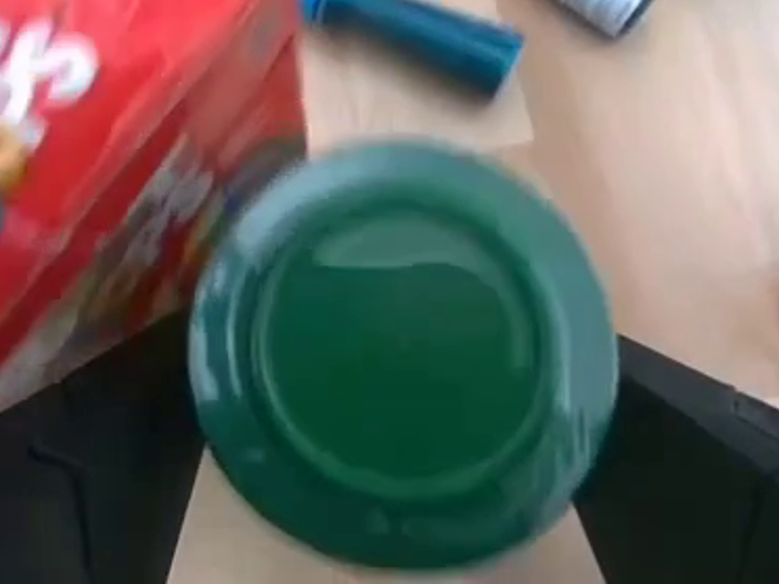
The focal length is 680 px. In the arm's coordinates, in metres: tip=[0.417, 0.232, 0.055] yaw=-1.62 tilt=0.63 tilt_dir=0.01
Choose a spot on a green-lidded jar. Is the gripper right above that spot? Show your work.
Green-lidded jar: at (405, 344)
Where the gripper would land: (389, 326)
Error right in the image ≈ 0.000 m
Error up in the image ≈ -0.006 m
Image right, in the arm's axes = (cos(yaw), sin(yaw)) = (cos(-1.62), sin(-1.62)) = (-0.049, -0.999)
Image up, in the arm's axes = (-sin(yaw), cos(yaw)) = (0.999, -0.049)
Move = error right × image right + error up × image up = 0.000 × (-0.049, -0.999) + (-0.006) × (0.999, -0.049) = (-0.006, 0.000) m
Target = tip + move = (0.417, 0.232) + (-0.006, 0.000) = (0.411, 0.232) m
Length of the move = √((-0.006)² + 0.000²) = 0.006 m
Lined up (within 0.02 m)? 0.006 < 0.02, so yes
